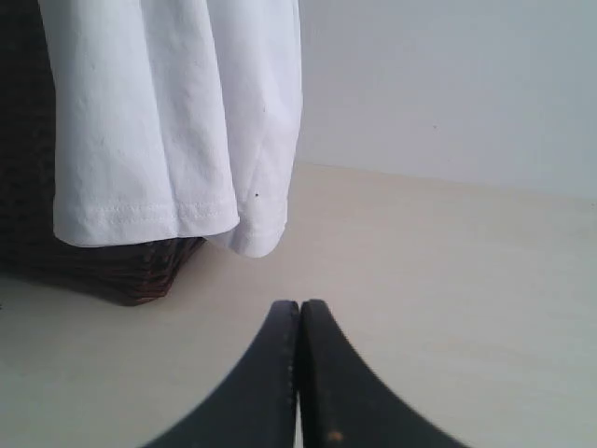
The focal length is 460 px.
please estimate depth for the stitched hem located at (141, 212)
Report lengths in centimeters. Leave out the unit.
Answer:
24.6
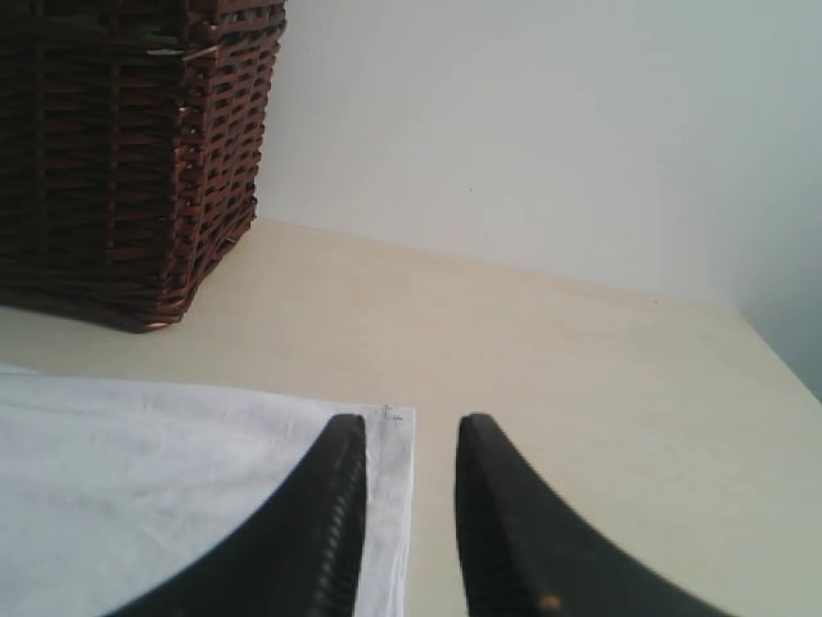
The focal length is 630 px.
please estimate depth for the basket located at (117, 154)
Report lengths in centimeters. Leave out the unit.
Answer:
40.1
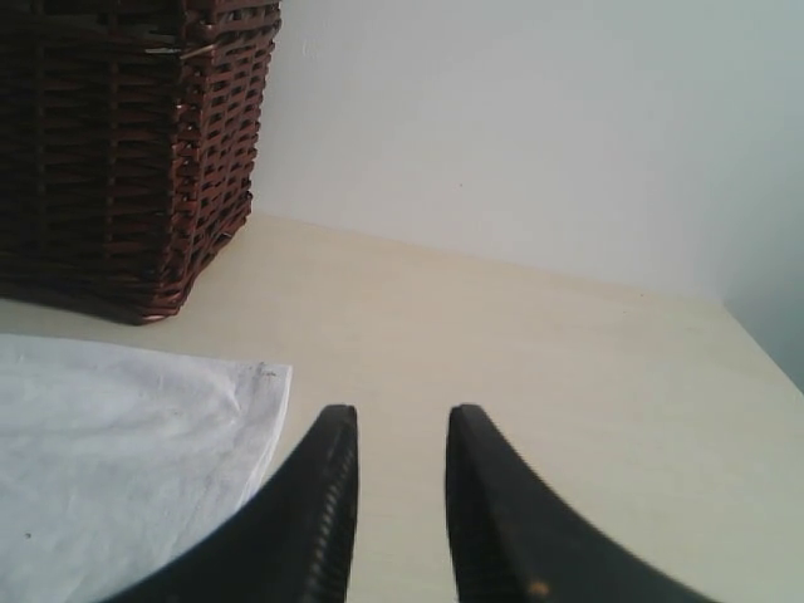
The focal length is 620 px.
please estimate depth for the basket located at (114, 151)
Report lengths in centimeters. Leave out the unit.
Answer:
40.1
